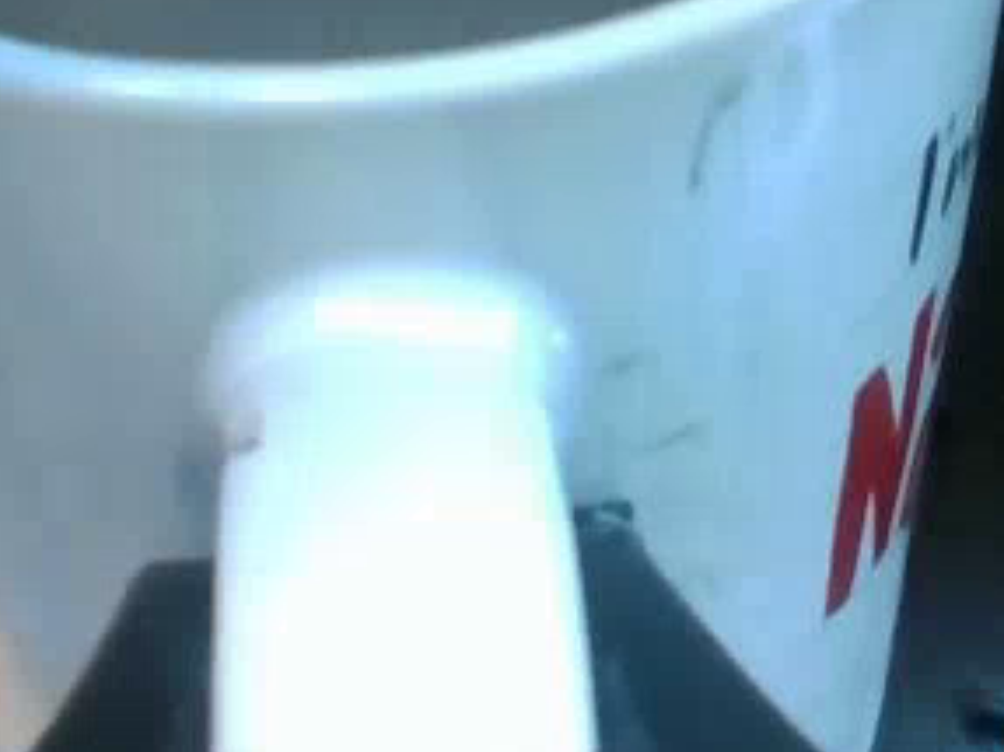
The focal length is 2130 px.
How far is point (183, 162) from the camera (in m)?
0.109
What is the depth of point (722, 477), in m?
0.133
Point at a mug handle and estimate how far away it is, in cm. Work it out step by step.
Location: (393, 501)
Endpoints: (210, 672), (586, 635)
Size in pixels = √((586 − 210)² + (672 − 635)²) = 378 px
Real size ≈ 1.6 cm
Distance = focal length × real size ÷ size in pixels = 2130 × 1.6 ÷ 378 = 9.0 cm
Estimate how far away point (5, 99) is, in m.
0.111
